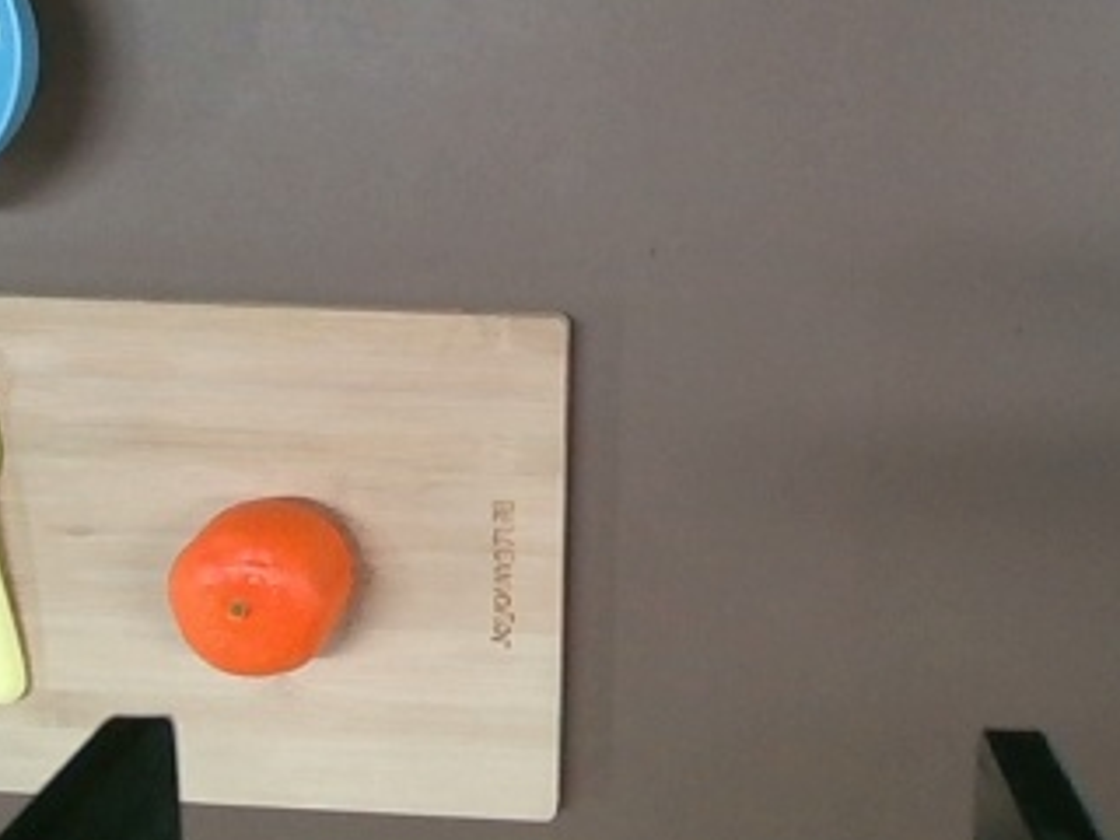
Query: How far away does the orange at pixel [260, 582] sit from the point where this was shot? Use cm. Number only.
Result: 56.2
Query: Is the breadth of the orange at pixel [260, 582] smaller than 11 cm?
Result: Yes.
